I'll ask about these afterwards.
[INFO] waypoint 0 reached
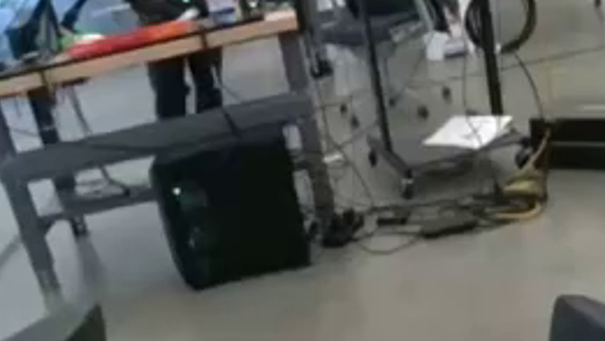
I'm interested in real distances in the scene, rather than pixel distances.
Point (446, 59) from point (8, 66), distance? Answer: I get 2.70 m.
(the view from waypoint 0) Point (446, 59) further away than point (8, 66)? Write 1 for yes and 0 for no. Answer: 1
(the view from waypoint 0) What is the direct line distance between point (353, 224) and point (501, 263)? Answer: About 0.66 m.
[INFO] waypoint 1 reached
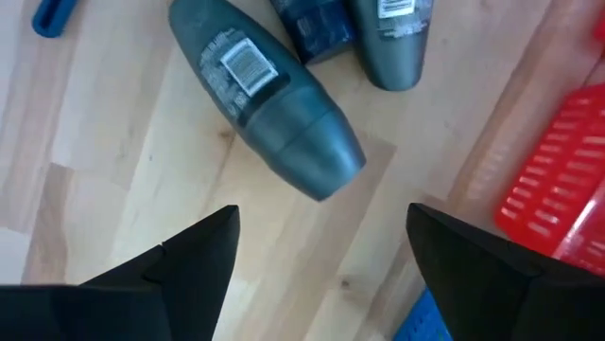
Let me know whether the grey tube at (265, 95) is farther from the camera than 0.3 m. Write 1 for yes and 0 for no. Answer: 0
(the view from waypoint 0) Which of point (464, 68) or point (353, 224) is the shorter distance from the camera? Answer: I'd say point (353, 224).
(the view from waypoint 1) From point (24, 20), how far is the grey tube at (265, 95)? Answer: Best guess: 0.13 m.
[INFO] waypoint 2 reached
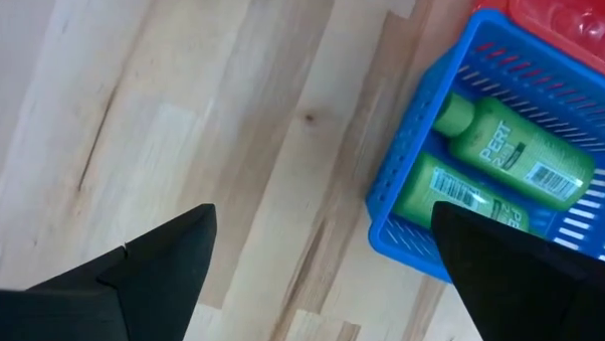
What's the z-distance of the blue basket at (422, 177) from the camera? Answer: Estimated at 0.17 m.
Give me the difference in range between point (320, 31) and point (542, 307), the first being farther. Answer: Just about 0.11 m.
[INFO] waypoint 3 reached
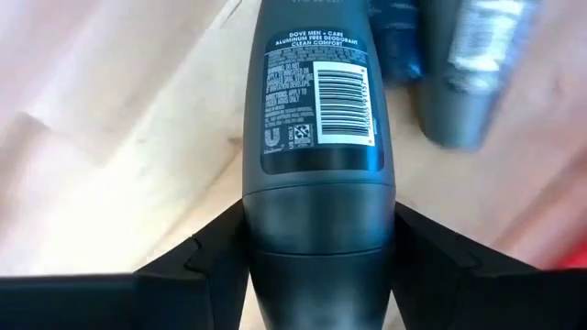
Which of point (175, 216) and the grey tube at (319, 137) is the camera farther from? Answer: Point (175, 216) is the more distant one.
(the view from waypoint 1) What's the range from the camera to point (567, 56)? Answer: That's 0.17 m.
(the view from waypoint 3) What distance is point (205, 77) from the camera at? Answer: 0.14 m from the camera.
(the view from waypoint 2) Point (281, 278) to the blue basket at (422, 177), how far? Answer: Around 0.10 m, point to point.
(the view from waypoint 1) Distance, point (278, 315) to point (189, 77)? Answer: Looks like 0.16 m.
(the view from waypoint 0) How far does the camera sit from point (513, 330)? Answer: Its depth is about 2.04 m.
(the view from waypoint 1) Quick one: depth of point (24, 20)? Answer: That's 0.15 m.
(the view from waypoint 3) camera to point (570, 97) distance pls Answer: Roughly 0.15 m from the viewpoint.
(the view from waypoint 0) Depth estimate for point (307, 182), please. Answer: Its depth is about 2.97 m.
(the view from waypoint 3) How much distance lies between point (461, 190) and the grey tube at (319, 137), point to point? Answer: Straight line: 0.11 m.
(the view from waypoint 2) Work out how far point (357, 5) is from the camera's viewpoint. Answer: That's 0.18 m.
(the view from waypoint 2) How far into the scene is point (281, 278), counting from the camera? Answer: Point (281, 278) sits about 0.20 m away.
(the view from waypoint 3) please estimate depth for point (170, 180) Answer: 0.14 m, roughly.
